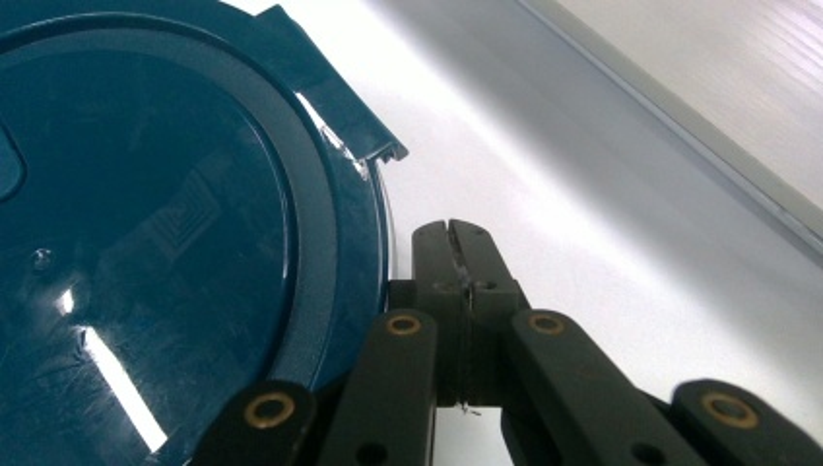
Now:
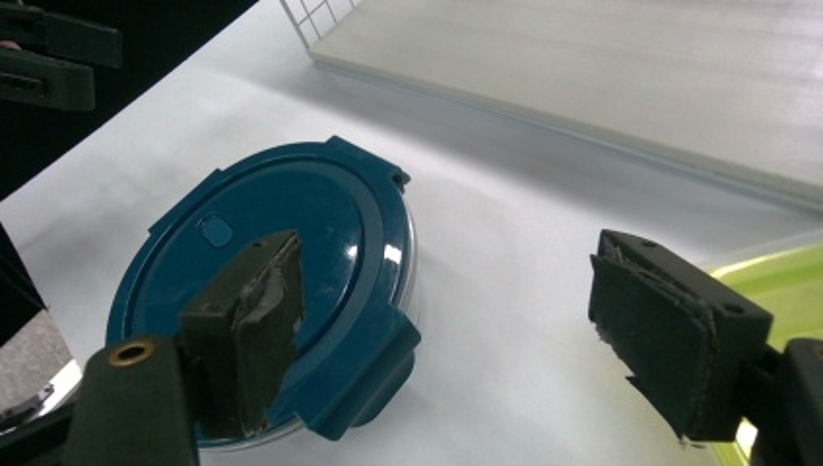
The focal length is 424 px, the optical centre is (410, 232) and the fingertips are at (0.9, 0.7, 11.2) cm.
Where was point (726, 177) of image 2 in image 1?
[815, 239]
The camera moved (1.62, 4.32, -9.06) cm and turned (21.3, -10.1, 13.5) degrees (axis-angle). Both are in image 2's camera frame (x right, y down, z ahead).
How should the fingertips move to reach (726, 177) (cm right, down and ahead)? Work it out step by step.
Match in image 1: (815, 239)
Lens distortion: small
Without the rotation = (815, 239) rotated by (-21.3, 10.1, -13.5) degrees = (1017, 288)
Shift in x = 1017 - 726 = 291 px
Pixels from centre = 1017 - 410 = 607 px
Depth = (focal length * move right - pixels from centre * move ahead) / shift = (424 * 1.62 - 607 * (-9.06)) / 291 = (686.88 - (-5499.42)) / 291 = 6186.3 / 291 = 21.3 cm
Right of the camera ~ 16.1 cm
Down from the camera ~ -2.8 cm
Offset = (right, down, depth) - fingertips = (16.1, -2.8, 21.3) - (0.9, 0.7, 11.2) = (15.2, -3.5, 10.1) cm
Between the fingers? no
